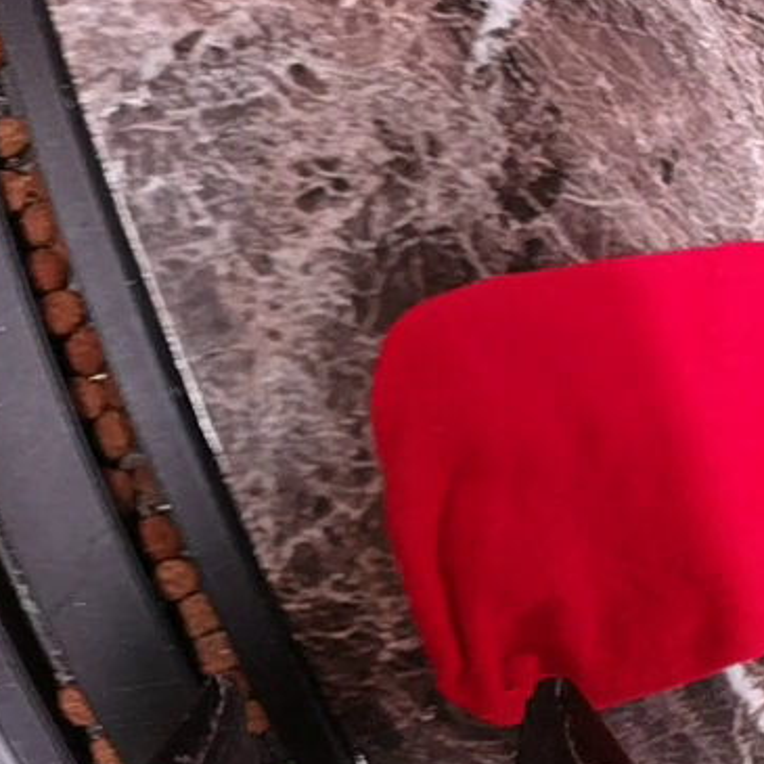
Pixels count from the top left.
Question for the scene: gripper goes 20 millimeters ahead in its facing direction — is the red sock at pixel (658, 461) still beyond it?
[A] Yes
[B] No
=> A
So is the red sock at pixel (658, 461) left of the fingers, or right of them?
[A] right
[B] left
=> A
